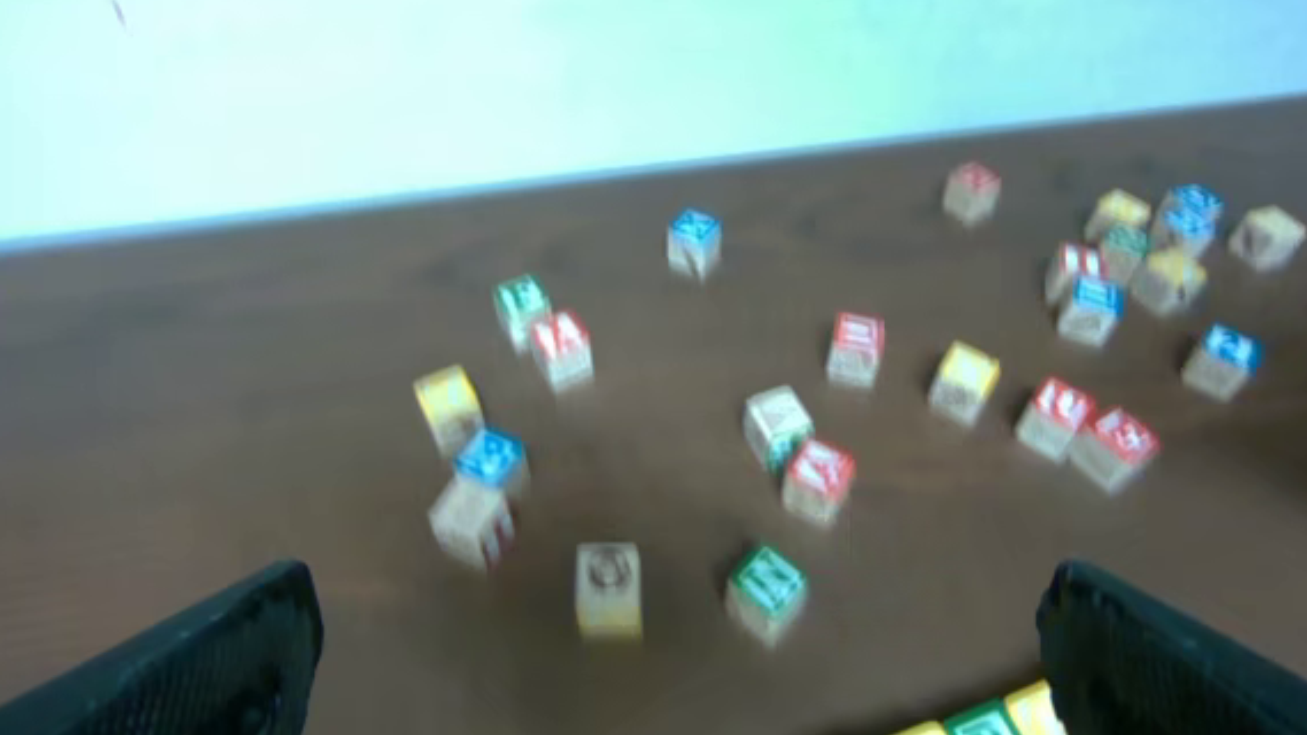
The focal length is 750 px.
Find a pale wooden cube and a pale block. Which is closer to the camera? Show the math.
Pale wooden cube: at (609, 568), depth: about 36.6 cm
Pale block: at (1269, 235), depth: about 55.7 cm
Depths: 36.6 < 55.7
Answer: pale wooden cube
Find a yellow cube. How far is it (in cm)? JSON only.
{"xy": [1027, 703], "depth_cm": 32.6}
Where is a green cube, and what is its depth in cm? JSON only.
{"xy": [986, 720], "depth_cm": 32.1}
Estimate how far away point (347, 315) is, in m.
0.524
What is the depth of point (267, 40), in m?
0.510
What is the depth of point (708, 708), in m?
0.351
